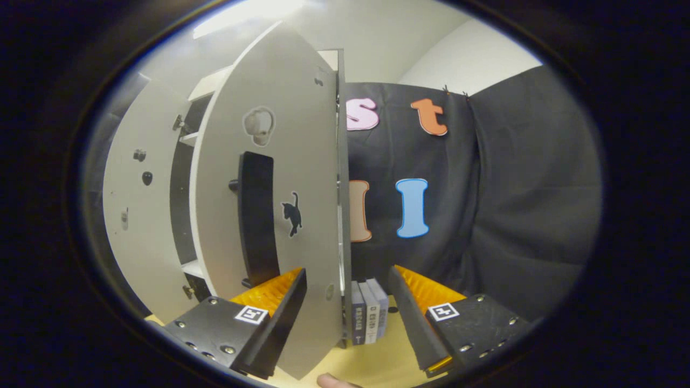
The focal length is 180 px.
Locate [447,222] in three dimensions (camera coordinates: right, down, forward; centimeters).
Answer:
(51.9, 14.4, 76.7)

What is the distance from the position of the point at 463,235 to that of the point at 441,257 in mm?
189

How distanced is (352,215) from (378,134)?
470 mm

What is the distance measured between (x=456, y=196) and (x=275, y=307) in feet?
3.021

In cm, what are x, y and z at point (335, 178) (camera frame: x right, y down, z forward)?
(-2.0, -4.3, 32.7)

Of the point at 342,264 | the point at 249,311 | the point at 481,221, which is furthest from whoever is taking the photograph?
the point at 481,221

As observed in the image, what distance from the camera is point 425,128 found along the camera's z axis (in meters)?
0.791

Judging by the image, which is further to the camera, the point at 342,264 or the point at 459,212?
the point at 459,212

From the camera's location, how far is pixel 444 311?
0.201ft

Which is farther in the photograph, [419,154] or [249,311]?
[419,154]

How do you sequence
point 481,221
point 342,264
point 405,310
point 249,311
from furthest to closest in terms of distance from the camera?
point 481,221, point 342,264, point 405,310, point 249,311

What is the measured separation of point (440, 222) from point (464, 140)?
1.794ft

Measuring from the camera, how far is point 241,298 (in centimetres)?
8.0

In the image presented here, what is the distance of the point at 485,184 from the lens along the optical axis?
73.0 centimetres

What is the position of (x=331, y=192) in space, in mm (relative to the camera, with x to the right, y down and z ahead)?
(-26, -11, 313)

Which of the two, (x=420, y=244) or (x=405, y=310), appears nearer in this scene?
(x=405, y=310)

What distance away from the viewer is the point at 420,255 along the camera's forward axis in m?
0.785

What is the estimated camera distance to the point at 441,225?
77.2 centimetres

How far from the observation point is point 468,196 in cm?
77.4

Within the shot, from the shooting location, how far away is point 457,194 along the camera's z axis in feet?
2.500

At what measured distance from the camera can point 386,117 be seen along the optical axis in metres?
0.803

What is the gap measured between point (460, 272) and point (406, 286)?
1072 mm

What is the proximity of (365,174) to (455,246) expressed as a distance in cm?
68.2
